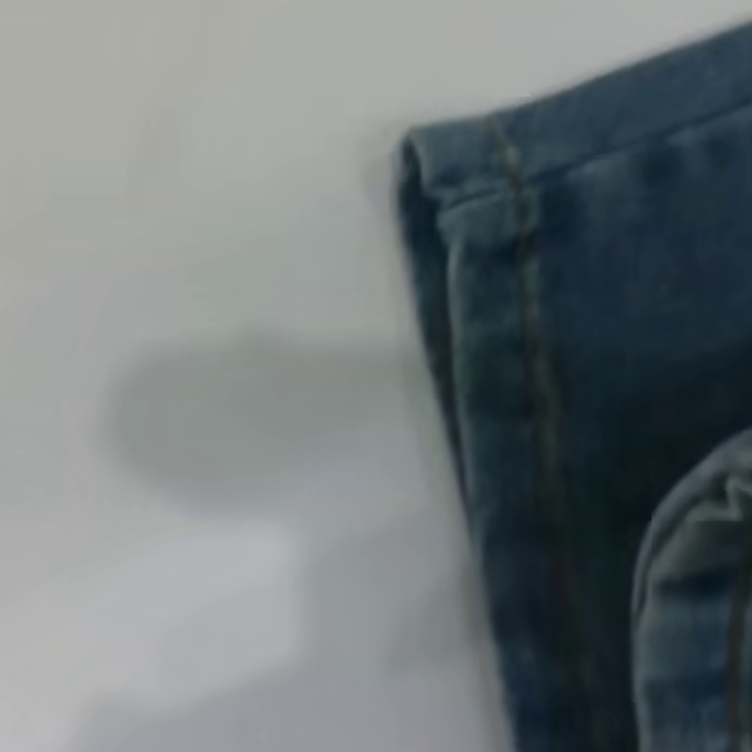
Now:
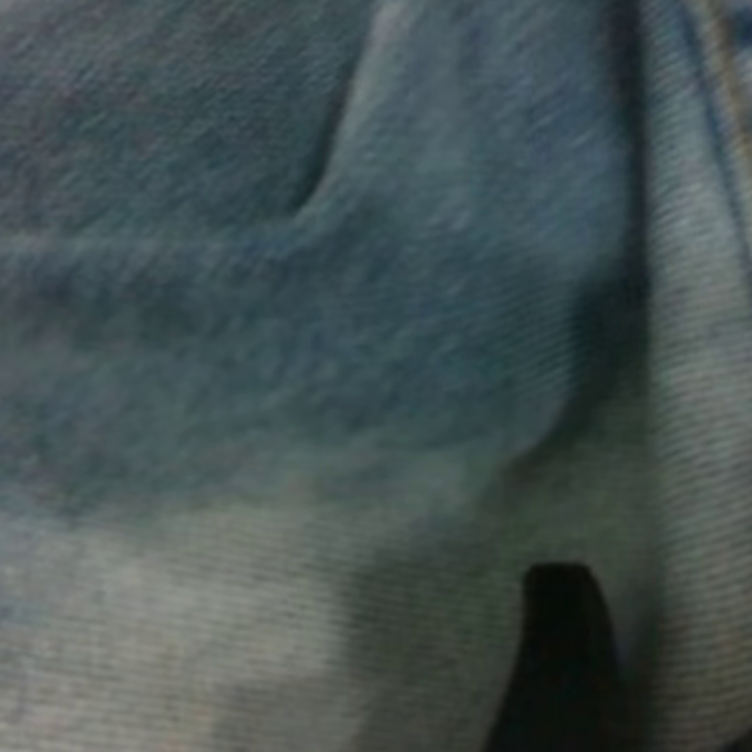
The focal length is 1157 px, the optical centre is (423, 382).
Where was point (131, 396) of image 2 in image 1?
out of view
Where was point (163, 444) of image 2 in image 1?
out of view
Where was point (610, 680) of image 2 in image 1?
on the gripper
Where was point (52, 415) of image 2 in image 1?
out of view
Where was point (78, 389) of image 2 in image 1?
out of view
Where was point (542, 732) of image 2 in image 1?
on the gripper
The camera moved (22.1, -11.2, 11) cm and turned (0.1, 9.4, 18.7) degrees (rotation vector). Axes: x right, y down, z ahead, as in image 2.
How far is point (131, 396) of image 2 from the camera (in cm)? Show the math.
Same point in image 1: out of view, so can't triangulate
Depth by eye ≈ 12.8 cm
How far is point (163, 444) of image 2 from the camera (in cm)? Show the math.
Same point in image 1: out of view, so can't triangulate
Depth by eye ≈ 12.8 cm
